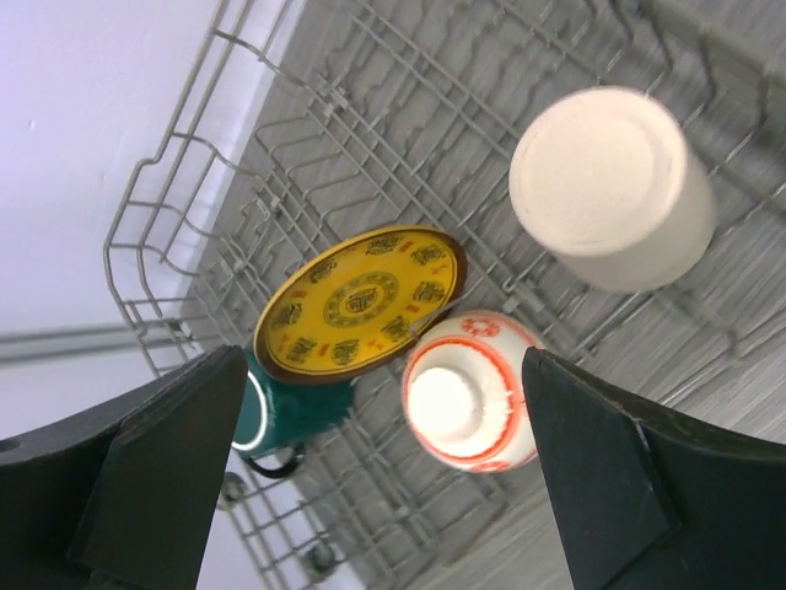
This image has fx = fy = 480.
**If the dark green mug at <283, 414> stays put, does the beige cup at <612, 193> need a nudge closer to the camera or farther from the camera to meet it?**
Farther.

**Does pushing the gripper 20cm ahead make its fingertips undershoot the small yellow patterned plate at <342, 314>?**
No.

**The dark green mug at <283, 414> right of jaws?**
No.

**If only the small yellow patterned plate at <342, 314> can move, must it move right to line up with the gripper?**
Yes.

**To place the beige cup at <612, 193> at the dish rack at <397, 111>, which direction across the image would it travel, left or right?**
Left.

